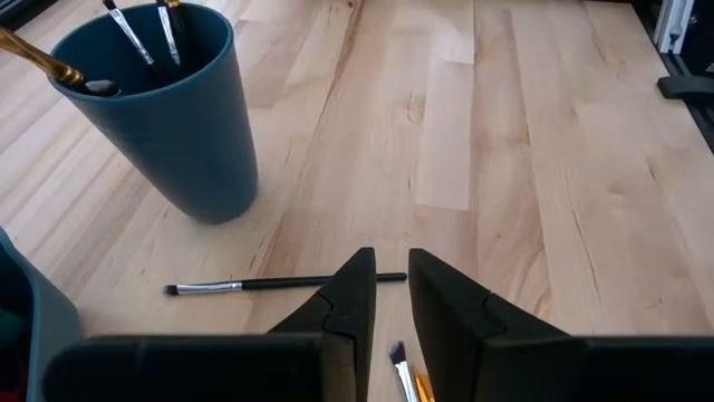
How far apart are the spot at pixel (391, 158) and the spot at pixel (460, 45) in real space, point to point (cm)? 19.7 cm
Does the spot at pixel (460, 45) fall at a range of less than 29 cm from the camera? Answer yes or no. No
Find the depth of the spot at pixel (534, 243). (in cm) 25.6 cm
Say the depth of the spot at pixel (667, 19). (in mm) 399 mm
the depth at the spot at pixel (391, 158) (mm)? 305 mm
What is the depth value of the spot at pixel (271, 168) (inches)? 11.7 in
